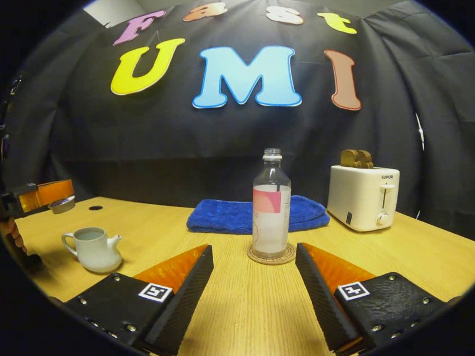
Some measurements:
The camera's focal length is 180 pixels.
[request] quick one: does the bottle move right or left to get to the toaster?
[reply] right
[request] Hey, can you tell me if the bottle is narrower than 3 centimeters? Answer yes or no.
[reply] no
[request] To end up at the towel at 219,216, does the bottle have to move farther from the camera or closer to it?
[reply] farther
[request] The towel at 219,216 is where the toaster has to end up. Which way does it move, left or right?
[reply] left
